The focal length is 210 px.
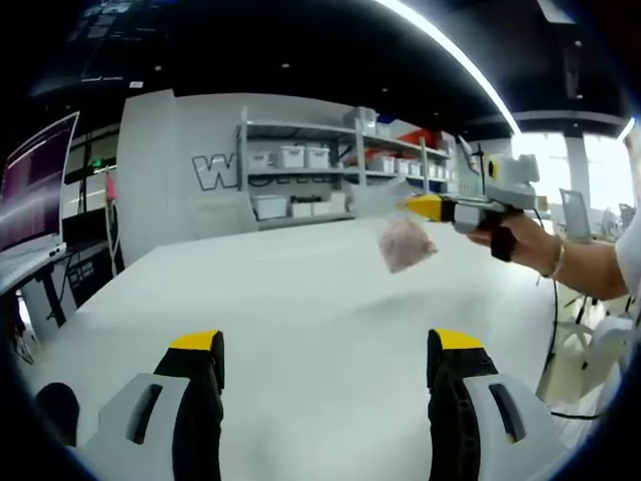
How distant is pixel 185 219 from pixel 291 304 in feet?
8.704

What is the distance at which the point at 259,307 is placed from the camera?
0.299 meters

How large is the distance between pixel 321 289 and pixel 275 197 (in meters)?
2.382

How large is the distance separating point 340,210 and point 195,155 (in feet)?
7.080

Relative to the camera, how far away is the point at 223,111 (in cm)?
232.0

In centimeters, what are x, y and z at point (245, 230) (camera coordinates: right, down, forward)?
(-55.2, -6.9, 145.0)

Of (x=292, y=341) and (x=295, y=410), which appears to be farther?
(x=292, y=341)

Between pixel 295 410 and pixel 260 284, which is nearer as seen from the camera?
pixel 295 410

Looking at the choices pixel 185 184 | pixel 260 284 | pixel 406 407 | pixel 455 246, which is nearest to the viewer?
pixel 406 407

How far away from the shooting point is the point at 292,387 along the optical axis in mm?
148

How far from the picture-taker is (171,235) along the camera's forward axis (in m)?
2.209

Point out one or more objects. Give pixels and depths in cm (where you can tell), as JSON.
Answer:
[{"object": "clear resealable bag", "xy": [405, 243]}, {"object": "monitor", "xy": [36, 186]}, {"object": "white table", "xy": [289, 302], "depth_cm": 31.4}]

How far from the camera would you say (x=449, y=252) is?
0.508 meters

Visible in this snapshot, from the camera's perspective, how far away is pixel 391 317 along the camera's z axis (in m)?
0.250

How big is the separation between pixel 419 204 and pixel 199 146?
2.907 m

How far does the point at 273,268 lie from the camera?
0.493 m

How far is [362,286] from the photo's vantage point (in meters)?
0.357

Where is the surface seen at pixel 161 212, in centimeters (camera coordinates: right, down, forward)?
(-203.1, -34.8, 209.8)
